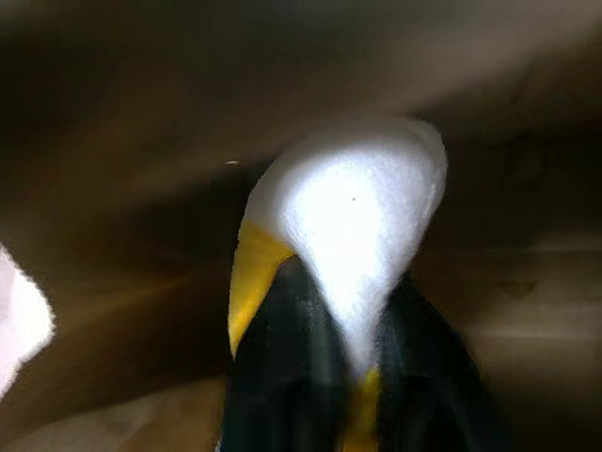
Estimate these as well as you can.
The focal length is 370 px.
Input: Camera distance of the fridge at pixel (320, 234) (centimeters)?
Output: Not visible
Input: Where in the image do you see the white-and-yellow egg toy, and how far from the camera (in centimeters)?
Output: (357, 217), 6.7 cm
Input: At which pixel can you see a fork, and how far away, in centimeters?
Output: No fork in this image
